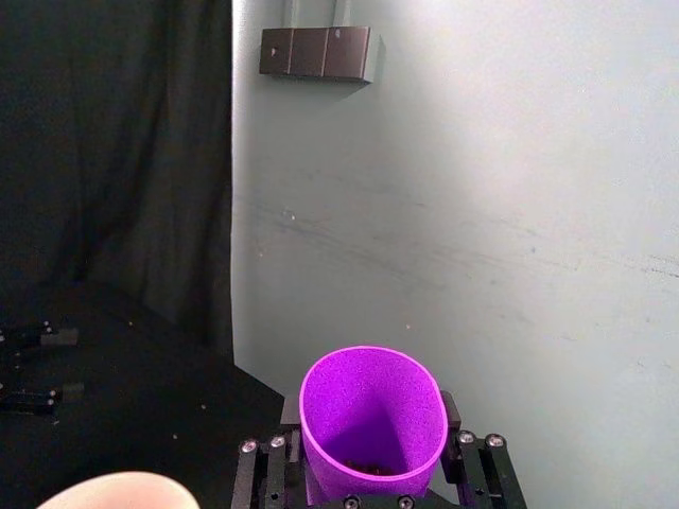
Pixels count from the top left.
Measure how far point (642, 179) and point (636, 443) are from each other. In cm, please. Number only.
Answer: 38.6
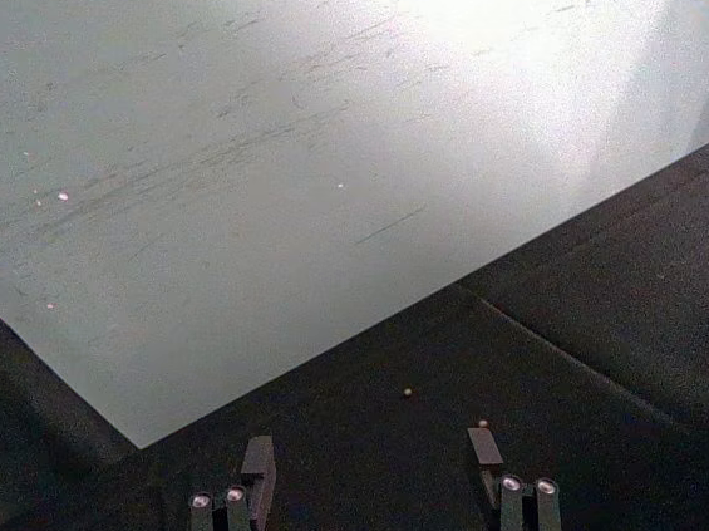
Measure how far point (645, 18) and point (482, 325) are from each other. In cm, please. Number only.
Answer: 69.1
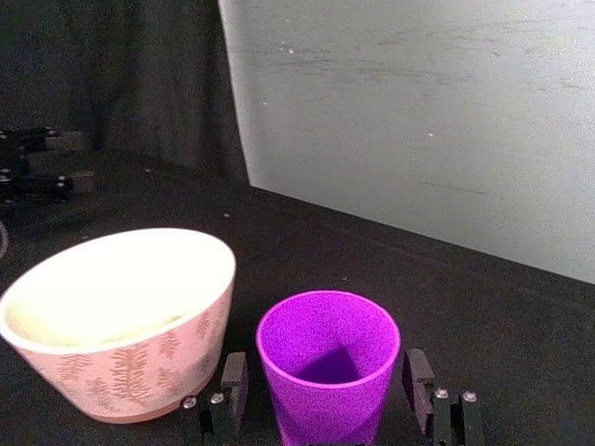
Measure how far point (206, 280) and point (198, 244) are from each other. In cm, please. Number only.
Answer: 2.7
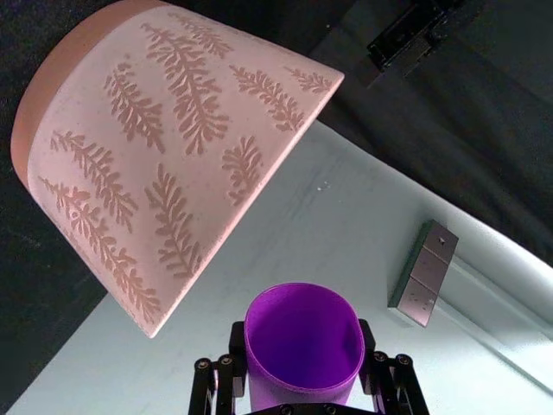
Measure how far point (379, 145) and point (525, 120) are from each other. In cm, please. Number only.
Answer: 30.1
